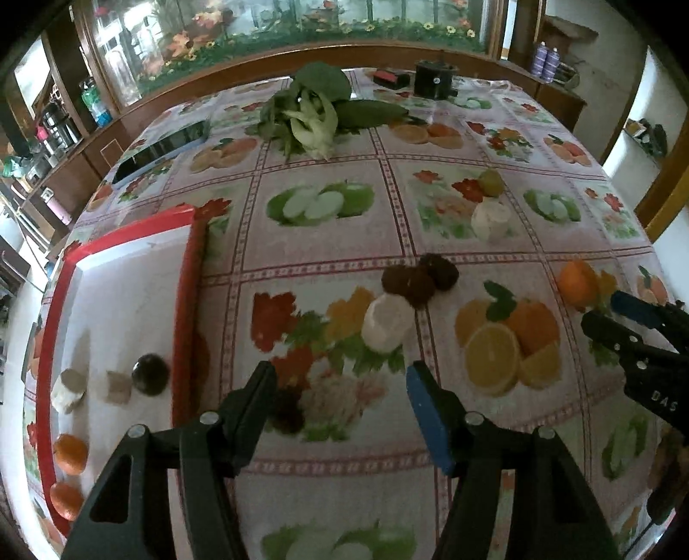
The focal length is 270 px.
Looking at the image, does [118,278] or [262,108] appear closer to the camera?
[118,278]

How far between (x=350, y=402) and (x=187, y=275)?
12.3 cm

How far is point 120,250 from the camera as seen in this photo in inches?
7.35

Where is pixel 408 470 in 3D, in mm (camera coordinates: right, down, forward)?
(35, 92, 115)

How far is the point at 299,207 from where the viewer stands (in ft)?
0.65

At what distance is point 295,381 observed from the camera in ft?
0.46

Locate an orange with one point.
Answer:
(578,282)

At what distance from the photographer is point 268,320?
0.16 m

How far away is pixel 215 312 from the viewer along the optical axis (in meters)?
0.16

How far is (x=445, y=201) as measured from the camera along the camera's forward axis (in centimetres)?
19.5

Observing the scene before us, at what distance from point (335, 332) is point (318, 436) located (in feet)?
0.20

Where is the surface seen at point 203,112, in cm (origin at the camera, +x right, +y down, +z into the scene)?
(-23.8, -31.9, 32.9)

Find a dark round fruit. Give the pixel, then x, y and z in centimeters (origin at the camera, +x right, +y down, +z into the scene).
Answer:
(150, 374), at (-11.4, 4.7, 12.5)

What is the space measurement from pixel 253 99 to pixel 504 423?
50.5cm

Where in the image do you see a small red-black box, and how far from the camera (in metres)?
(390, 78), 0.308 metres

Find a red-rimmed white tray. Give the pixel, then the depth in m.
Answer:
[189, 275], 0.146 m

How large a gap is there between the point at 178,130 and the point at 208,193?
0.774 feet

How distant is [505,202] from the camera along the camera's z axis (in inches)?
7.72

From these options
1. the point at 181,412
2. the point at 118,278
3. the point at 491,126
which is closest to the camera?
the point at 181,412

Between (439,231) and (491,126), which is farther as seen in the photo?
(491,126)

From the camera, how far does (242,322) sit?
15.8cm

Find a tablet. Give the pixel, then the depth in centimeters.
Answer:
(159,149), 27.3 centimeters

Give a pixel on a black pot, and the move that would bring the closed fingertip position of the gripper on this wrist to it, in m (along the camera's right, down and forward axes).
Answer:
(435, 79), offset (0.139, -0.354, 0.143)
